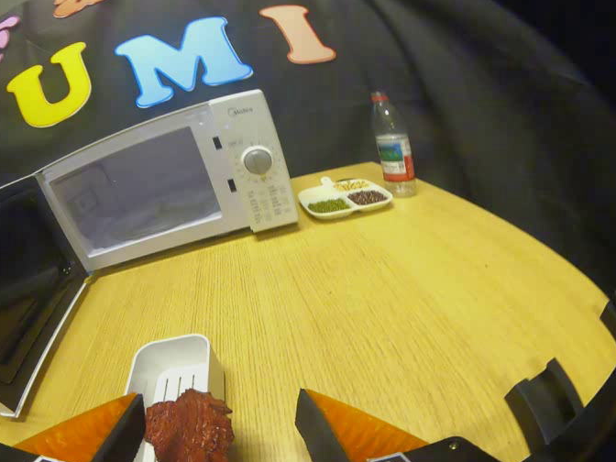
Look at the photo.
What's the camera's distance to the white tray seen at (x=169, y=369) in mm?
Approx. 212 mm
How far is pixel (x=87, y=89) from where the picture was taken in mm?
Approx. 633 mm
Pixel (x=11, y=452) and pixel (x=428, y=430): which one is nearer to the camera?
Pixel (x=11, y=452)
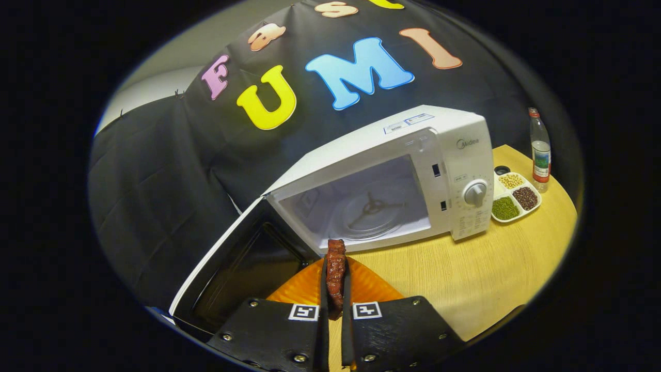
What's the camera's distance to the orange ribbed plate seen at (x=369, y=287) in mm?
Approx. 89 mm
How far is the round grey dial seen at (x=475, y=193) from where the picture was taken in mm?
Approx. 171 mm
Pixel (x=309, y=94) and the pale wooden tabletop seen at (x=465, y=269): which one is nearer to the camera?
The pale wooden tabletop seen at (x=465, y=269)
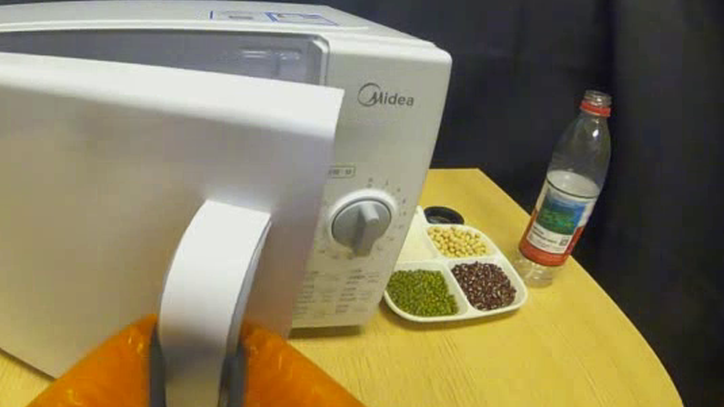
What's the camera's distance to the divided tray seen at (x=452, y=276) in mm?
Approx. 421 mm
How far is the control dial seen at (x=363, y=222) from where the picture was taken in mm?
Approx. 257 mm
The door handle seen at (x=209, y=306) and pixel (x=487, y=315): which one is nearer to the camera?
The door handle seen at (x=209, y=306)
